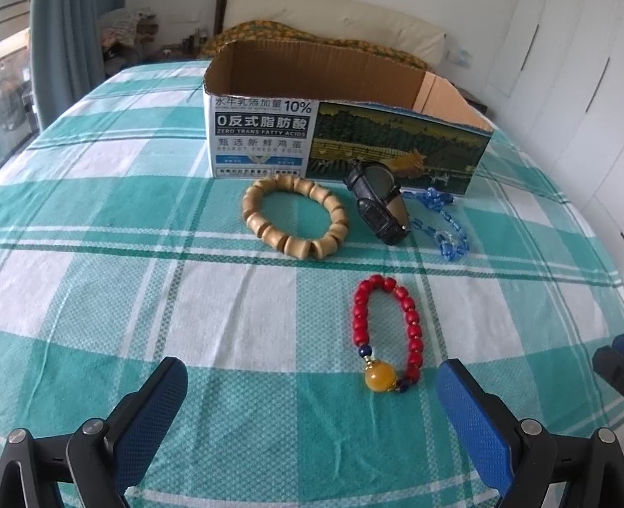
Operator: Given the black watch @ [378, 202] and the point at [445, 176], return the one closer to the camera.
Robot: the black watch @ [378, 202]
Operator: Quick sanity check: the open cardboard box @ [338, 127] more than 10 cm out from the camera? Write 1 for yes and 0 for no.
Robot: 1
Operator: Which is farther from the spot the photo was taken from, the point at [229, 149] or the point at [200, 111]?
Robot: the point at [200, 111]
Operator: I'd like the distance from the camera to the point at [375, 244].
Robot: 23.7 cm
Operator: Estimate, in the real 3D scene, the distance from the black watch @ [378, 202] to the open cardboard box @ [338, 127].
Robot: 7.3 cm
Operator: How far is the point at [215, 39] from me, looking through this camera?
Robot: 162.1 cm
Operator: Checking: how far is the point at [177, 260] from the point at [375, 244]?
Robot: 14.6 cm
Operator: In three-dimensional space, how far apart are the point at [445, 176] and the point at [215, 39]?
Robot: 204.5 cm
